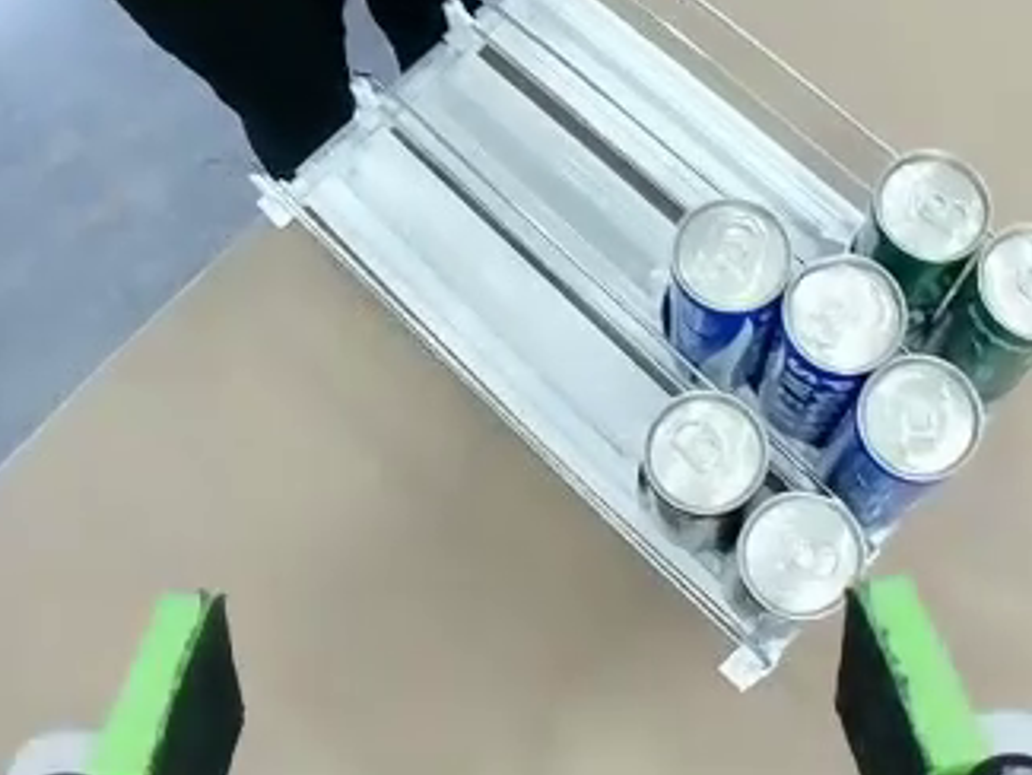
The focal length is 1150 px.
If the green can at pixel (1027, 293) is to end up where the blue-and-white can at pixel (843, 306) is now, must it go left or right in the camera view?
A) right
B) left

B

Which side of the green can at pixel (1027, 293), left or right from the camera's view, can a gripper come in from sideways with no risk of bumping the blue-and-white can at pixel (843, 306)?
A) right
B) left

A

